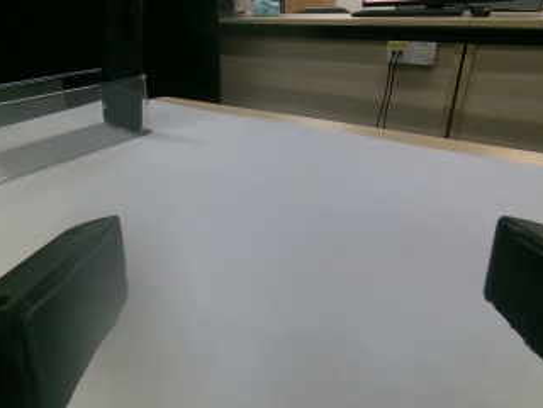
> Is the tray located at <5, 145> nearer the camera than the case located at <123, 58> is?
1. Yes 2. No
1
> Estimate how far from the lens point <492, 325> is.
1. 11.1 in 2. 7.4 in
2
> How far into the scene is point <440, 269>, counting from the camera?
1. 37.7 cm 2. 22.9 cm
2
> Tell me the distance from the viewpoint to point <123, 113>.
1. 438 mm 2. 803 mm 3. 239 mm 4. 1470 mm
1
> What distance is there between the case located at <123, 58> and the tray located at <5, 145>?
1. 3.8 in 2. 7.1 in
2
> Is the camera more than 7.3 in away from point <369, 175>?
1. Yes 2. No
1
